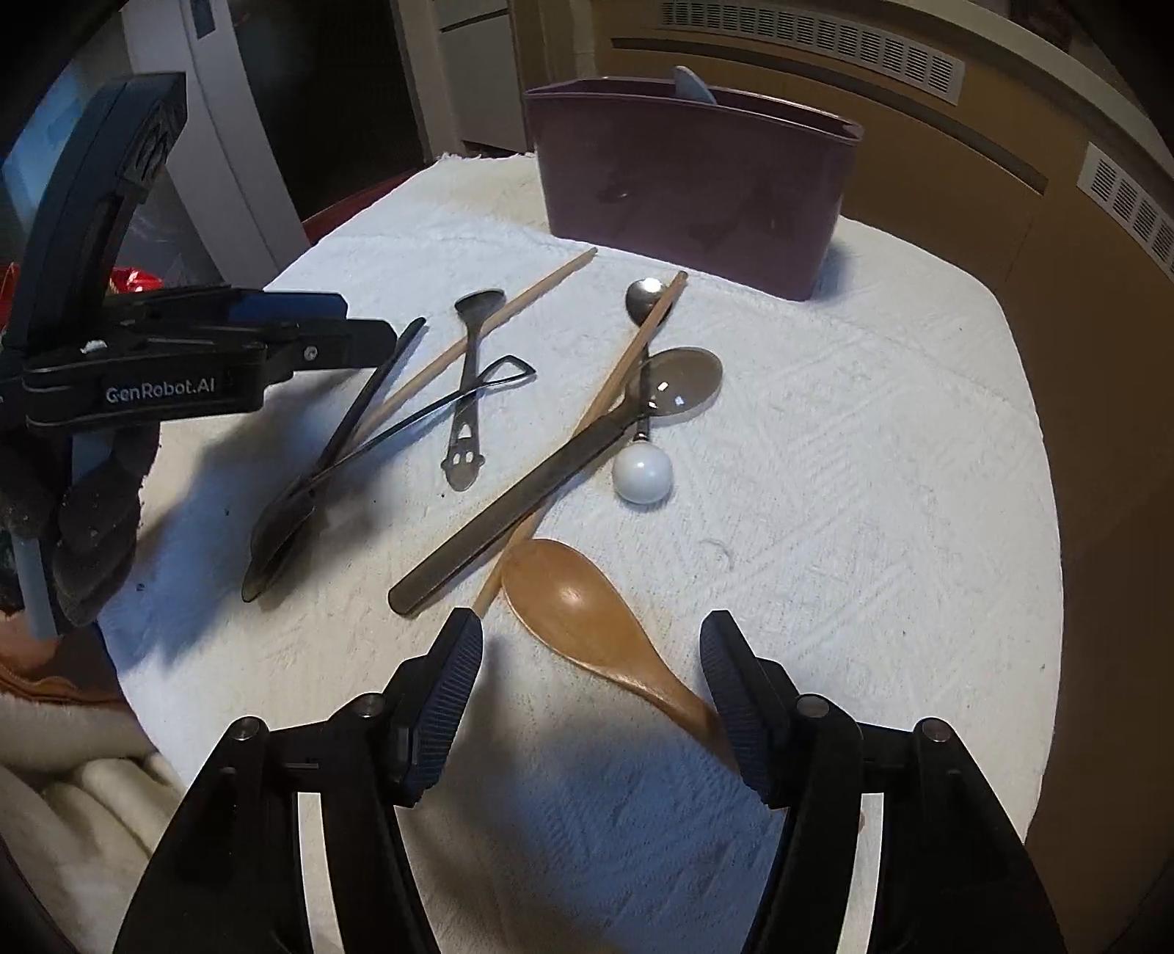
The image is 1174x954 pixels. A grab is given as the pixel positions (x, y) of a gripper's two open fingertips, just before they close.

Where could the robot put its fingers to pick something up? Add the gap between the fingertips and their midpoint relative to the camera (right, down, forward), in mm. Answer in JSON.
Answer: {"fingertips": [[500, 681], [656, 561]], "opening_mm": 64, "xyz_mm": [-3, 39, 140]}

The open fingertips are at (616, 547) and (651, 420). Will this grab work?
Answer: Yes

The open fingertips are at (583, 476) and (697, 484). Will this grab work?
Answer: Yes

